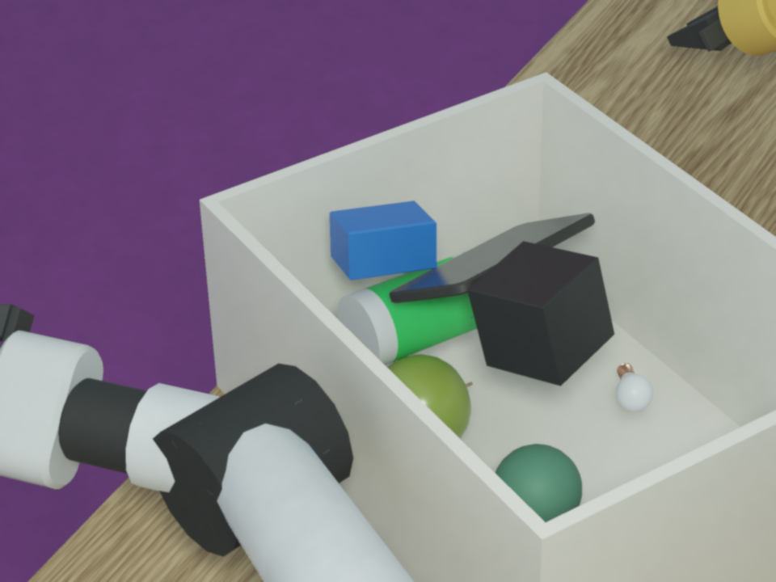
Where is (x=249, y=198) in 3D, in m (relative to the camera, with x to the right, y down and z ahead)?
(-0.097, -0.065, 1.355)

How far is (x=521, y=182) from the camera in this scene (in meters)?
1.504

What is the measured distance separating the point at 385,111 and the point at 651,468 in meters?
2.144

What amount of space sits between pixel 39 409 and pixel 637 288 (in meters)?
0.476

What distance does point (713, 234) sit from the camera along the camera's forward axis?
134.0cm

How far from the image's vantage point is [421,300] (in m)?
1.297

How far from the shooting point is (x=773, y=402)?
1.349m

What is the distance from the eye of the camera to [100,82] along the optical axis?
354.8 centimetres

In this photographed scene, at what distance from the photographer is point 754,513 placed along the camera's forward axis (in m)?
1.187

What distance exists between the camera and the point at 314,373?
50.22 inches

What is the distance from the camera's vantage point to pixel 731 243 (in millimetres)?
1325

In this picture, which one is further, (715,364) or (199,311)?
(199,311)

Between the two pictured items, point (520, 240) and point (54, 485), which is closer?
point (54, 485)

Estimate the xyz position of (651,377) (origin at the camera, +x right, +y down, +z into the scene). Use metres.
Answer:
(0.197, 0.065, 1.440)

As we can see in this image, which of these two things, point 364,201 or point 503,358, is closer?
point 503,358

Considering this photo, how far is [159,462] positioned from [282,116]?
229.7 cm

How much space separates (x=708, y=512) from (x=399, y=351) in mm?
283
